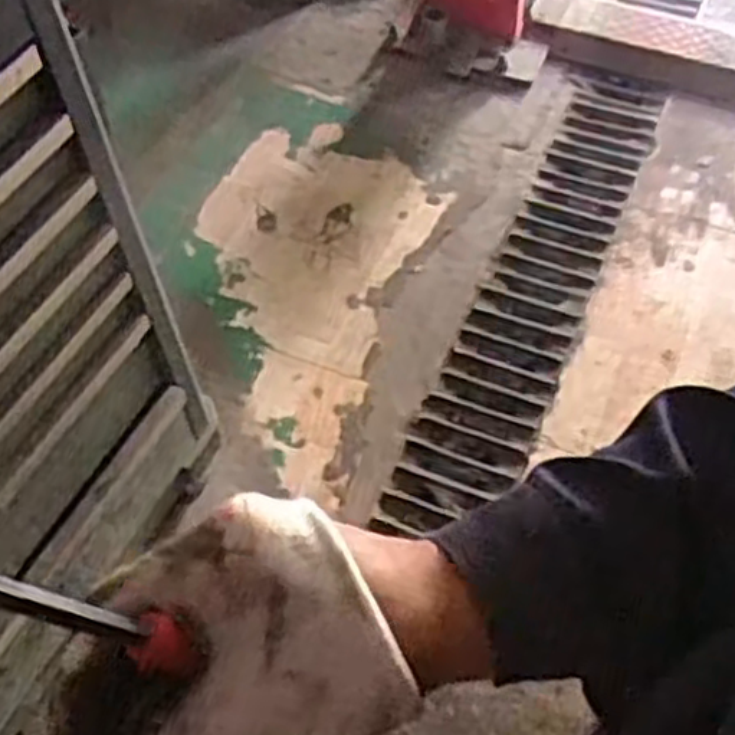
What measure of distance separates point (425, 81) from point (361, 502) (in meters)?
1.117

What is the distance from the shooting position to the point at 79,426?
48.82 inches

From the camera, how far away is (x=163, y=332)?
130.8cm

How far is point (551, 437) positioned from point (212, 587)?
1473mm

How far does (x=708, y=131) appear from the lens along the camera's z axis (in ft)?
7.035

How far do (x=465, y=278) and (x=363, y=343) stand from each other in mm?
258

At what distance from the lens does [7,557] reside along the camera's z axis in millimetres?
1188

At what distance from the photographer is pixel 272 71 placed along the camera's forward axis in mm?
2347

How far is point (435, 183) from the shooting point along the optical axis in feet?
7.006

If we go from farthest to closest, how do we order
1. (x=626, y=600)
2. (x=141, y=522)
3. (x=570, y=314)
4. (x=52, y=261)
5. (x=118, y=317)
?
1. (x=570, y=314)
2. (x=141, y=522)
3. (x=118, y=317)
4. (x=52, y=261)
5. (x=626, y=600)

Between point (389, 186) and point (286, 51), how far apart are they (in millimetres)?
545

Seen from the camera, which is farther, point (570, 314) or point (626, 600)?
point (570, 314)

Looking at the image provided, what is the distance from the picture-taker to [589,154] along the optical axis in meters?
2.180

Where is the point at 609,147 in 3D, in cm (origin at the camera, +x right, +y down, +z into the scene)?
(55.4, -50.4, 219.0)

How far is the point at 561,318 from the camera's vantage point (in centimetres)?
190.1

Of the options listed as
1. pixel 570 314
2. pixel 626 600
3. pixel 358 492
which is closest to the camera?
pixel 626 600

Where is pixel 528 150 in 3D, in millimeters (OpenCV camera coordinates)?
(365, -492, 2179)

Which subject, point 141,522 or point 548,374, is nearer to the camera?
point 141,522

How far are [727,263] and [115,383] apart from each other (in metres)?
1.245

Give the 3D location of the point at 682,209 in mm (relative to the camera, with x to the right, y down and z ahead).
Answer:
(664, -332, 2013)

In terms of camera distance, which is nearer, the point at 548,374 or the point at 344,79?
the point at 548,374

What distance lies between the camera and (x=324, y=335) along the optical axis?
1.909 m

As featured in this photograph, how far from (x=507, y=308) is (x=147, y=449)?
2.653 ft
